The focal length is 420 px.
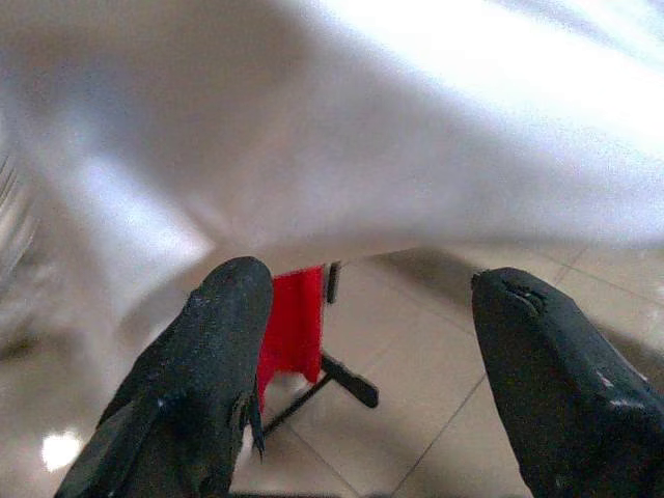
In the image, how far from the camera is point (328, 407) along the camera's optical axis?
0.91 metres

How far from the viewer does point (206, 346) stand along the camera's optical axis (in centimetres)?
6.5

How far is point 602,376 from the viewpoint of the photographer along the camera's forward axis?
2.39 inches

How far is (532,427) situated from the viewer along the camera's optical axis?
0.239 ft

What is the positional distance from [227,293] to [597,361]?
63 mm

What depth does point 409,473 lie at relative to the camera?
2.833 ft

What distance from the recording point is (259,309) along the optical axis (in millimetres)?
93

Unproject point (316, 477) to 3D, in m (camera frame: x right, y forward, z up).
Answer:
(-0.037, 0.849, -0.459)

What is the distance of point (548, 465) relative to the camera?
0.07 m

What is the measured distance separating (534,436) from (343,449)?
35.01 inches

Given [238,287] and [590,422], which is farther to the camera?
[238,287]

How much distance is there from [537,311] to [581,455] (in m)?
0.02

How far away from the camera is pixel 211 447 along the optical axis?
64 mm

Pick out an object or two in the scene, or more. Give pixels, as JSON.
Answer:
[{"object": "white cloth", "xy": [363, 136]}]

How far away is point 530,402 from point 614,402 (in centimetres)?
1.8

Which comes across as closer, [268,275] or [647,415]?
[647,415]

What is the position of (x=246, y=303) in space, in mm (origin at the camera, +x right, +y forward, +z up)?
(-18, 83, -10)

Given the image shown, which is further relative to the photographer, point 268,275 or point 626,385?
point 268,275
